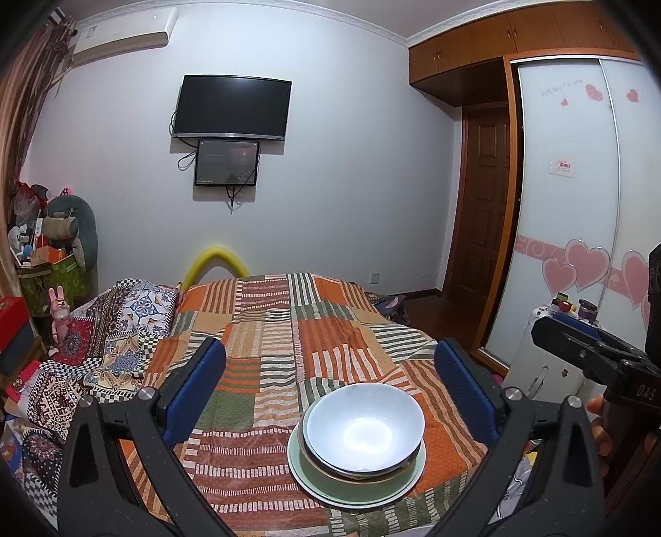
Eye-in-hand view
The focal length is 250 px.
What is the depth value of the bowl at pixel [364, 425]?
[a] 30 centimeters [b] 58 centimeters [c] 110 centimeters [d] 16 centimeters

a

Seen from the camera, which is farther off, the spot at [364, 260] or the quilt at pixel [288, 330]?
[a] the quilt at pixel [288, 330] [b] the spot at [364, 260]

b

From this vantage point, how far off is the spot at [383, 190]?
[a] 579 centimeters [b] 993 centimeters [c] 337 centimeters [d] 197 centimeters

d

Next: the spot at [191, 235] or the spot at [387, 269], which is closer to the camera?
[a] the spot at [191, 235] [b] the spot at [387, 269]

a

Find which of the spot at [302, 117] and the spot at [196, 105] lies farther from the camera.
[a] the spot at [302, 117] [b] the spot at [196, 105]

a

